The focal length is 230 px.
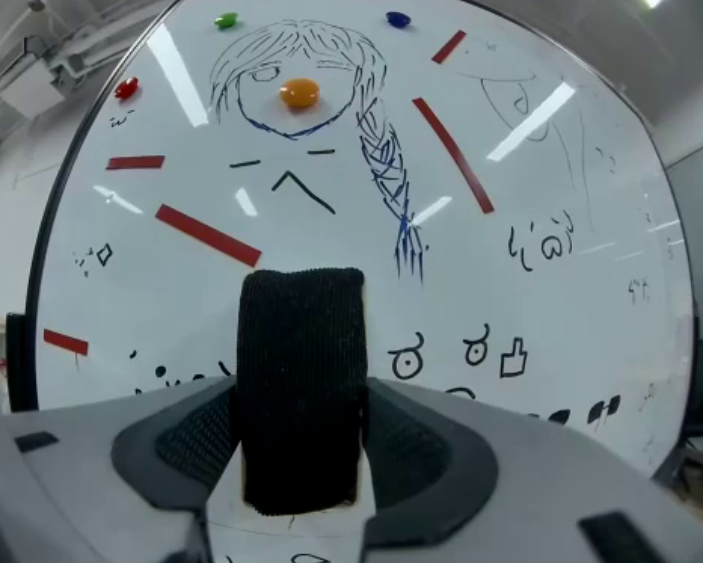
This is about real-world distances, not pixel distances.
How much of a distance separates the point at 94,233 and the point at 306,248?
16.4 cm

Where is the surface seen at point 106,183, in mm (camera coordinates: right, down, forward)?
(-188, -77, 104)

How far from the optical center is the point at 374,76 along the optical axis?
154mm

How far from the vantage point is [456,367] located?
0.13m

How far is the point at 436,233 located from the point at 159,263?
0.17m

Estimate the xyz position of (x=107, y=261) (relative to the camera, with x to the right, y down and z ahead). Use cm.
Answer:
(-16.4, -1.1, 10.0)

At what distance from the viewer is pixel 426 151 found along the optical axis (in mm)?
149

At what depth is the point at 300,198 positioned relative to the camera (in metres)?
0.13

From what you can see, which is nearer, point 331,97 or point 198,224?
point 198,224

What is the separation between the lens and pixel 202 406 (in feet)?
0.21

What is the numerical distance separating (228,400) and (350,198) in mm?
126

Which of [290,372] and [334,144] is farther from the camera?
[334,144]

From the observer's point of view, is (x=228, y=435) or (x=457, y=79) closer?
(x=228, y=435)

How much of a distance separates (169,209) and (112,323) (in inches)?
3.46

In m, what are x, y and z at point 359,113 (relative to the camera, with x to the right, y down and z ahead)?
(0.011, -0.122, 0.145)

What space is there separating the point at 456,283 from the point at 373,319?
0.187 feet

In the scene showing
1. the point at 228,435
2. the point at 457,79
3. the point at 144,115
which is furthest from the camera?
the point at 457,79

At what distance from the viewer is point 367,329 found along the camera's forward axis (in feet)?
0.41

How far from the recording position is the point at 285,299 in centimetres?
9.2

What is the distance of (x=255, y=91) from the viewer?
0.13 metres

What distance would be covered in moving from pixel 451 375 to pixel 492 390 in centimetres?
3.5

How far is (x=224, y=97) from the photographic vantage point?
0.13 m

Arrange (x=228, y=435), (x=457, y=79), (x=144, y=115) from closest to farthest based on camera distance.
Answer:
(x=228, y=435), (x=144, y=115), (x=457, y=79)
